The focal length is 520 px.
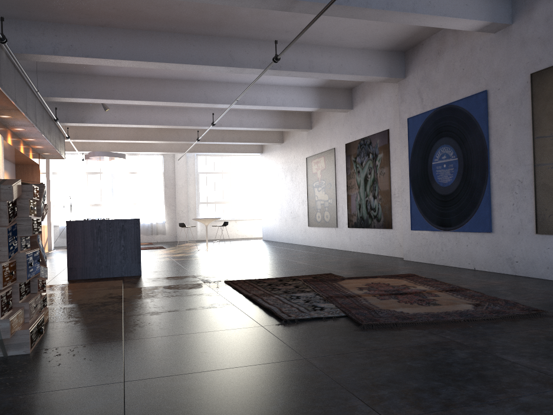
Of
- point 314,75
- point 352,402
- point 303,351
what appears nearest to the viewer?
point 352,402

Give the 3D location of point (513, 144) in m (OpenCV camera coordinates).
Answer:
(3.28, -0.88, 7.08)

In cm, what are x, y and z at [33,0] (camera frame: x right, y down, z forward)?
(-330, -282, 733)

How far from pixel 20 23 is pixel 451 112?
679 cm

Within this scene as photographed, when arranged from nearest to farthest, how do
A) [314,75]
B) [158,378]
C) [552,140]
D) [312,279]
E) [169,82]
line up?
[158,378]
[552,140]
[312,279]
[314,75]
[169,82]

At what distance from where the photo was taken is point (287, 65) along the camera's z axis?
30.1 feet

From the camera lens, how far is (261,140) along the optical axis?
18.0 m

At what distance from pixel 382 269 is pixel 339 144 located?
565 cm

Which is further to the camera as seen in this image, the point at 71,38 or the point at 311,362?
the point at 71,38

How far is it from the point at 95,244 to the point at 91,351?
17.2 ft

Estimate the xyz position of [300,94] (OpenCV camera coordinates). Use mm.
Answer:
(562, -2668, 12287)

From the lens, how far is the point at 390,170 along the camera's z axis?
10.9 metres

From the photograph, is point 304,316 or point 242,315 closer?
point 304,316

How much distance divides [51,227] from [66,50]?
39.2 feet

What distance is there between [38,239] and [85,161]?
18.0m

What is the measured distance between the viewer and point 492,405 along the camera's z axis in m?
2.39

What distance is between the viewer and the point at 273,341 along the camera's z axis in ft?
12.7

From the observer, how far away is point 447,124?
8.52 m

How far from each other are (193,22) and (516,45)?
478cm

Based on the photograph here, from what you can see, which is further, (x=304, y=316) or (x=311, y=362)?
(x=304, y=316)

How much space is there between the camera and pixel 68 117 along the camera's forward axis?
1362cm

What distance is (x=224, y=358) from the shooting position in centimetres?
345

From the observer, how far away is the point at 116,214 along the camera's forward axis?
72.1ft
